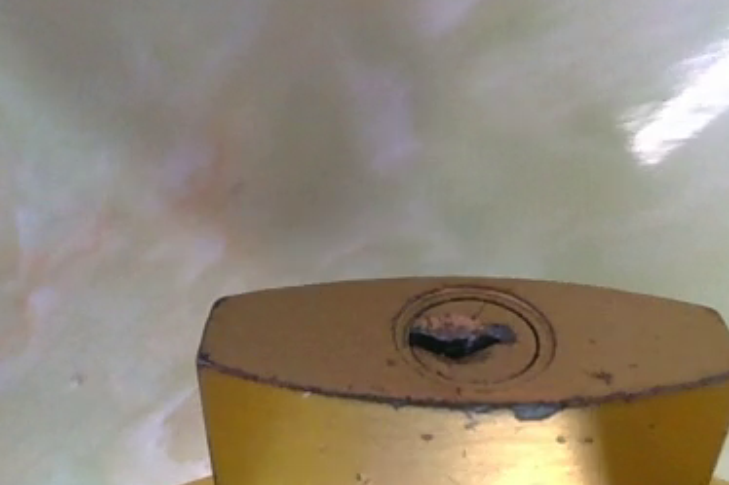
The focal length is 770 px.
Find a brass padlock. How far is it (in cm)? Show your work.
Position in the image: (464, 466)
Opposite edges: (215, 472), (712, 472)
Apparent size = 712 − 215 = 497 px
Actual size ≈ 4.6 cm
Depth = focal length × actual size ÷ apparent size = 770 × 4.6 ÷ 497 = 7.1 cm
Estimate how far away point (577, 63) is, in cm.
9.0
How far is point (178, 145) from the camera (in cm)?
9.0
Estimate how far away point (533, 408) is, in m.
0.06
